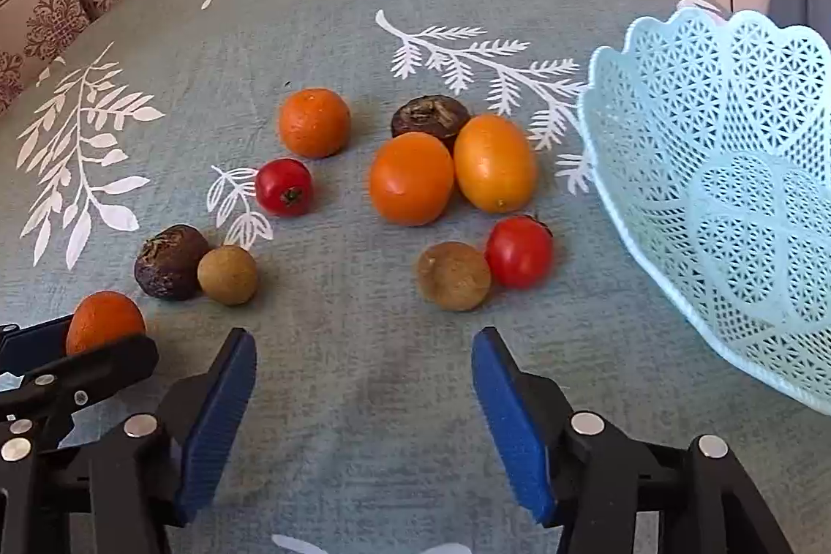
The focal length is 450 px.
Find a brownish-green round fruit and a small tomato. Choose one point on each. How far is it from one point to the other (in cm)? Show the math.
Brownish-green round fruit: pixel (228, 277), depth ≈ 17.9 cm
Small tomato: pixel (281, 182), depth ≈ 20.6 cm
Gap in the image plane ≈ 4.5 cm
Depth gap = 20.6 - 17.9 = 2.7 cm
Total distance = √(gap in the image plane² + depth gap²) = √(4.5² + 2.7²) = 5.2 cm
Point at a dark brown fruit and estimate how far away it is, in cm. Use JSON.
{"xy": [167, 261], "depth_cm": 19.1}
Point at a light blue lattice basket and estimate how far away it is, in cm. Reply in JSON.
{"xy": [720, 146], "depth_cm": 17.5}
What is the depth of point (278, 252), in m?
0.207
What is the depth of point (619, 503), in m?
0.051
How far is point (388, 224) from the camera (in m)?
0.203
